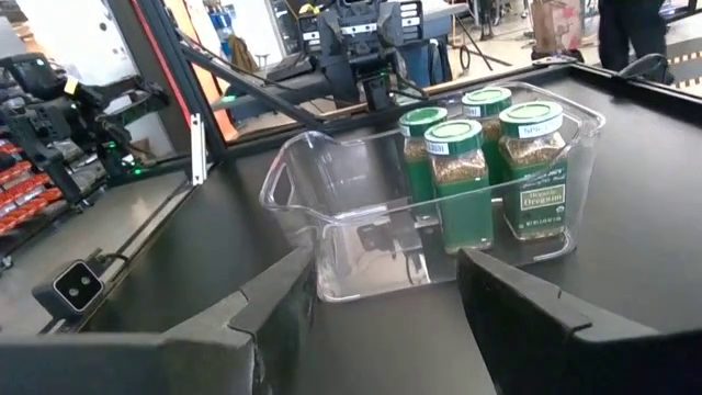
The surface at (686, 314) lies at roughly 8.6 in from the camera.
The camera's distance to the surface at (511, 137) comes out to 11.0 in.
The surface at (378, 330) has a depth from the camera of 11.0 in.
